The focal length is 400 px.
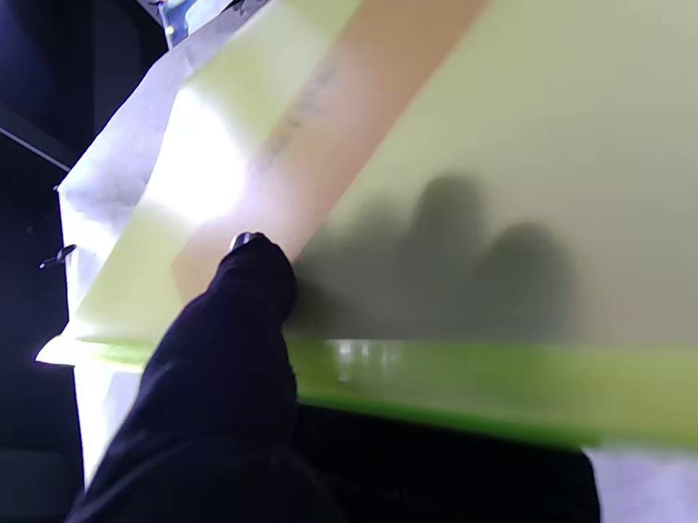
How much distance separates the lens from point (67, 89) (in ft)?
10.365

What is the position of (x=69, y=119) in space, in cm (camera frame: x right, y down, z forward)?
(-221.2, -112.2, 305.9)

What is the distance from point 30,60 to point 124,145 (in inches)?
120.49

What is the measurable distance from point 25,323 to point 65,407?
23.67 inches

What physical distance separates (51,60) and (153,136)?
127.86 inches

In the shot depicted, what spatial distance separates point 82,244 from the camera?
3.085ft

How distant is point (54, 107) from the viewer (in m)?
2.985

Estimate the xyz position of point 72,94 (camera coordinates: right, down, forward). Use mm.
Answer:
(-2272, -1373, 3182)

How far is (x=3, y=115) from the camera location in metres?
2.544

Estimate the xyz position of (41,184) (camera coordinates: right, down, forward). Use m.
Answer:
(-2.326, -0.579, 2.889)

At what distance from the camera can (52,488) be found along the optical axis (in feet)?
6.348

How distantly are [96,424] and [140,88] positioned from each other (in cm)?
73.3

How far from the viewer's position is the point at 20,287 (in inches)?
99.13

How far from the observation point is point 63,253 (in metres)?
0.967

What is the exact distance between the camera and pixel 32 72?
9.643 ft

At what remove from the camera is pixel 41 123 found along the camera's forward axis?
2.831 meters

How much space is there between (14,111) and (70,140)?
383 millimetres
